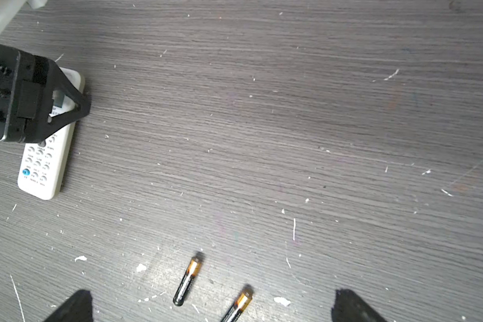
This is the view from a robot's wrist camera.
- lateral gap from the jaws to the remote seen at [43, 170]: 18.5 centimeters left
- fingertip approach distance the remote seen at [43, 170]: 19.3 centimeters
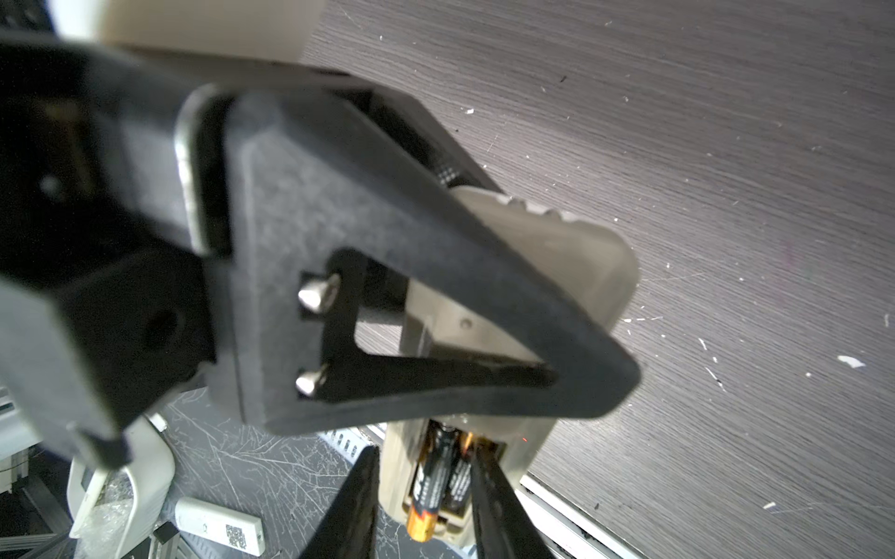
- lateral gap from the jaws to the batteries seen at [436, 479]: 0.4 centimeters right
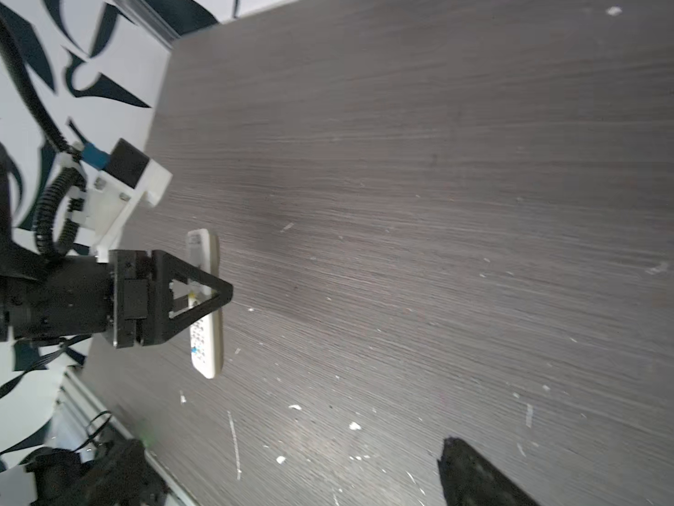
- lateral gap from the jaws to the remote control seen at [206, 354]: 8.1 centimeters left
